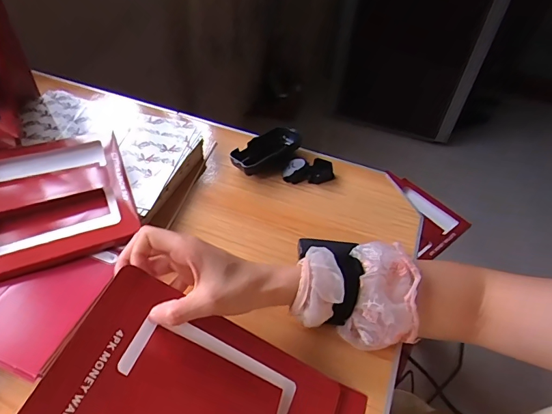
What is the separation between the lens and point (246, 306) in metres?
0.365

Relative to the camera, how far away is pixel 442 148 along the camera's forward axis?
6.401 feet

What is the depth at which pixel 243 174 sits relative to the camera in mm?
580

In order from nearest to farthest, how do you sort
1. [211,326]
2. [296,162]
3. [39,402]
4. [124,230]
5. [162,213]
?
[39,402] → [211,326] → [124,230] → [162,213] → [296,162]

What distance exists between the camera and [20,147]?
540mm

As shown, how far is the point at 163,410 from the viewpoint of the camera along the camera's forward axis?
321 millimetres

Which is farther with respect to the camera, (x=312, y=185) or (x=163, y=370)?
(x=312, y=185)

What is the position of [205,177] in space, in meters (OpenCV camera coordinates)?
(-0.099, -0.042, 0.581)

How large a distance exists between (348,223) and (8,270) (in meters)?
0.388

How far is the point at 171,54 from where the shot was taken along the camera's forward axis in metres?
1.627

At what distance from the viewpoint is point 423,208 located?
0.954 m

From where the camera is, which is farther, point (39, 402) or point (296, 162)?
point (296, 162)

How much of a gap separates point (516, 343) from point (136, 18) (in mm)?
1523

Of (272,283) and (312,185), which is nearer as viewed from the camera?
(272,283)

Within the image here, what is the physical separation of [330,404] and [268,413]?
60mm

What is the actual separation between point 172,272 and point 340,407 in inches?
7.95

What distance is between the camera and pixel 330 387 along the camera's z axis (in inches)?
15.04

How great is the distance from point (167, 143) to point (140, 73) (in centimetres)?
123.4

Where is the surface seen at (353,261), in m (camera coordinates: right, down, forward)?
(0.079, 0.056, 0.421)

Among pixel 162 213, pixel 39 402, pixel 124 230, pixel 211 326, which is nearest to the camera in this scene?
pixel 39 402

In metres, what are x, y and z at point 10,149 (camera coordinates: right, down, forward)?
(-0.347, -0.076, 0.540)

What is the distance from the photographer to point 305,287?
381 mm

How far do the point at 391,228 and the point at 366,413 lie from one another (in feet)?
0.781
